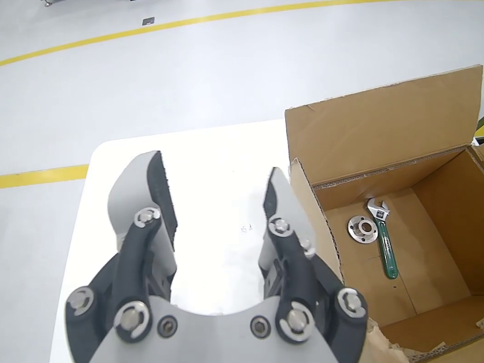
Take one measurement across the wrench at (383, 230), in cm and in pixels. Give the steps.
Actual span ≈ 13.7 cm
Edges: (377, 205), (396, 277)
Span in pixels = √((396 − 377)² + (277 − 205)²) = 74 px
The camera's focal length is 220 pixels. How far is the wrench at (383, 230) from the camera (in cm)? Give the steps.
Distance from the camera = focal length × actual span / span in pixels = 220 × 13.7 / 74 = 40.7 cm
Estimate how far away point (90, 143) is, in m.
1.409
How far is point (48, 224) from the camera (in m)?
1.182
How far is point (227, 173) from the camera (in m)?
0.528
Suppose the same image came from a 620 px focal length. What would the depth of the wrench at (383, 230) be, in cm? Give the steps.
Distance from the camera = focal length × actual span / span in pixels = 620 × 13.7 / 74 = 114.8 cm
